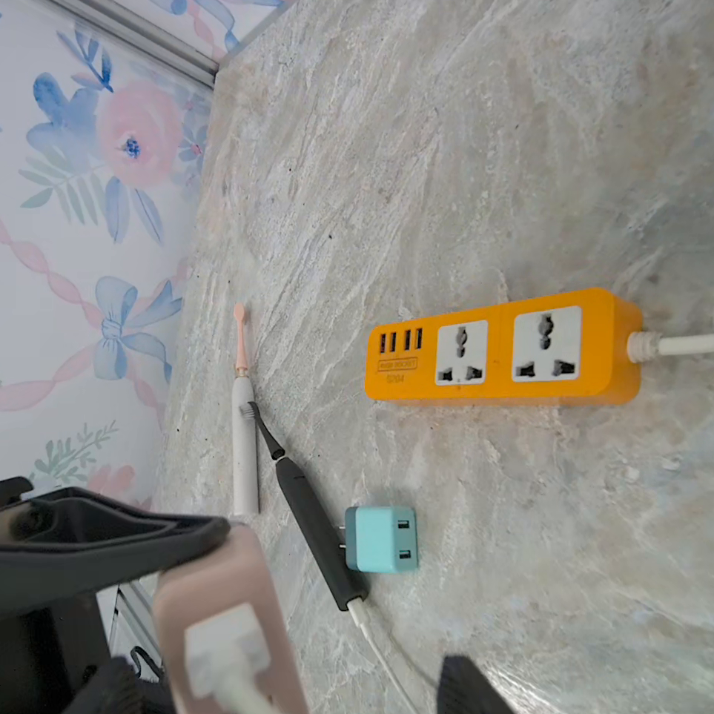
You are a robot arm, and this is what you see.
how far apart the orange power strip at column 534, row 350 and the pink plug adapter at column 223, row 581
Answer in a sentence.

The actual distance between the orange power strip at column 534, row 350 and the pink plug adapter at column 223, row 581 is close to 0.213 metres.

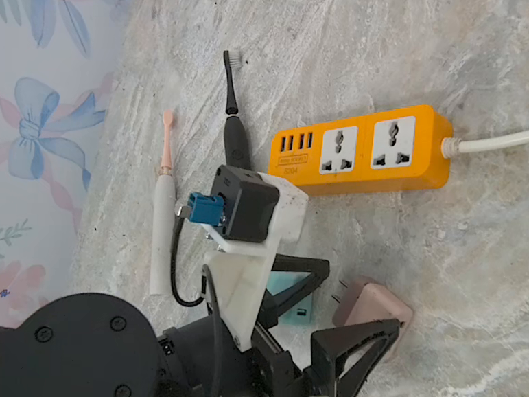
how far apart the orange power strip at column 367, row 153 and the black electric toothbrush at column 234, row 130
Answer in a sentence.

The actual distance between the orange power strip at column 367, row 153 and the black electric toothbrush at column 234, row 130 is close to 0.184 metres.

